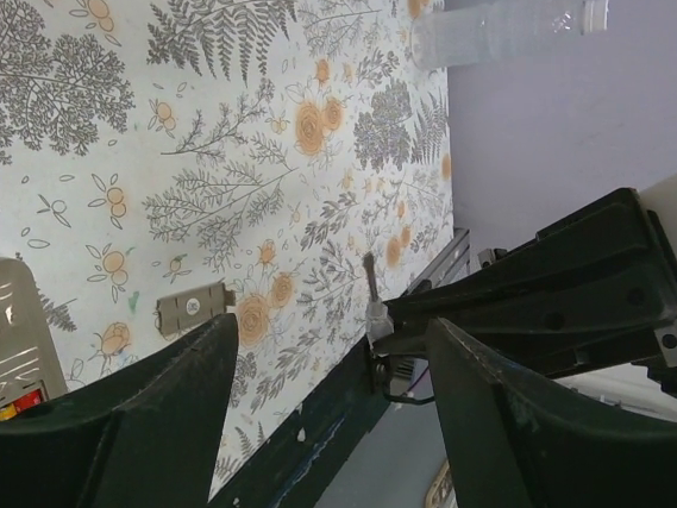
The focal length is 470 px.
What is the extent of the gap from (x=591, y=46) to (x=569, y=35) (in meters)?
0.172

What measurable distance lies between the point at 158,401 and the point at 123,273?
0.662 feet

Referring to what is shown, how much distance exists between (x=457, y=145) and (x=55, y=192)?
25.80 inches

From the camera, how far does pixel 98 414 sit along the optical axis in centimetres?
7.0

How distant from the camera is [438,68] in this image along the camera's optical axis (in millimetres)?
604

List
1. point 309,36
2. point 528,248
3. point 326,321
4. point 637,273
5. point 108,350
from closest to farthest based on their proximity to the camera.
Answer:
1. point 637,273
2. point 528,248
3. point 108,350
4. point 309,36
5. point 326,321

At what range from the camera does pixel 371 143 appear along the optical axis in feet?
1.667

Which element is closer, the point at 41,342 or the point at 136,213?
the point at 41,342

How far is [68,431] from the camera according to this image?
57 mm

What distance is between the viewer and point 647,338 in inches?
8.01

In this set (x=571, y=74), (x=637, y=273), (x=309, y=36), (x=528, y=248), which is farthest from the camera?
(x=571, y=74)

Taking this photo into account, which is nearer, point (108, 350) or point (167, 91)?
point (108, 350)

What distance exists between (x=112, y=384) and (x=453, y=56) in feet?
1.906

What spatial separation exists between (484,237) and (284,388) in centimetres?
53.0

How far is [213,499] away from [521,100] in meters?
0.659

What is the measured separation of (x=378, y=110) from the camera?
0.516m

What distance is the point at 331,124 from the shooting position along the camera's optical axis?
43.6 centimetres

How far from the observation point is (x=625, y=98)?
0.636 m

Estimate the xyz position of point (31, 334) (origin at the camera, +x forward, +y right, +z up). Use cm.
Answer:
(20.4, -13.7, -3.6)

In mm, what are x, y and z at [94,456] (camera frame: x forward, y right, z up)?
(62, -33, -28)

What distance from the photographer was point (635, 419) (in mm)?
69

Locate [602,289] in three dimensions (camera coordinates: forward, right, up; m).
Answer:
(0.194, 0.110, -0.015)

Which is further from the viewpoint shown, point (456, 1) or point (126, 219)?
point (456, 1)
